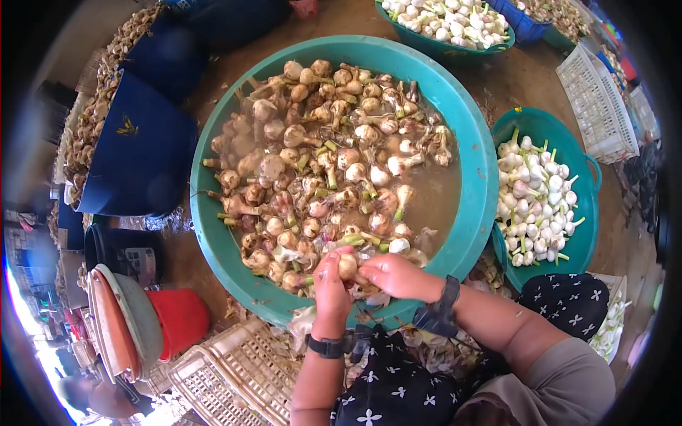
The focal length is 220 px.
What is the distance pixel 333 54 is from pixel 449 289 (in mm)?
627

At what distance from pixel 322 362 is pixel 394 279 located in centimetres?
18.0

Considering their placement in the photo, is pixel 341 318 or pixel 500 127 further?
pixel 500 127

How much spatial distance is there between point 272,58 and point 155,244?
0.932 m

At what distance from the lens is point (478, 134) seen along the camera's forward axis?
1.267 feet

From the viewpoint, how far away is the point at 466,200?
1.470 ft

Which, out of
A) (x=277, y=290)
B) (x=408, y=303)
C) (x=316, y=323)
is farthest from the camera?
(x=277, y=290)

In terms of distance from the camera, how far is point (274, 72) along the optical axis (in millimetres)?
527

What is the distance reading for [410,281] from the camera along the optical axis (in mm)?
295

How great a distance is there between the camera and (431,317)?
251 mm

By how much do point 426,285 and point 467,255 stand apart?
15.4cm

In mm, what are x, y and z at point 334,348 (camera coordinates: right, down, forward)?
(-5, 207, 295)

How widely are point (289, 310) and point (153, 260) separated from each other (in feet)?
2.458

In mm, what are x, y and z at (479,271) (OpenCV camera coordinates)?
(386, 153, 489)

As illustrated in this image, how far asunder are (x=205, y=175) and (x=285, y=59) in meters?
0.396

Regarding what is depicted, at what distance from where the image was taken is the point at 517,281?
0.375 meters

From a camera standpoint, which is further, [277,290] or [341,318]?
[277,290]

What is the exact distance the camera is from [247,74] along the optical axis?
0.486m

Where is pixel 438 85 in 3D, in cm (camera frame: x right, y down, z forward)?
(25.2, -32.6, 43.0)

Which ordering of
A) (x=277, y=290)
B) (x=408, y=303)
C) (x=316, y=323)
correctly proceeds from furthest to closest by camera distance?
(x=277, y=290) > (x=408, y=303) > (x=316, y=323)

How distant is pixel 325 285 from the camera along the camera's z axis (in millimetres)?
318

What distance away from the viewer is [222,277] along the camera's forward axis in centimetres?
45.2
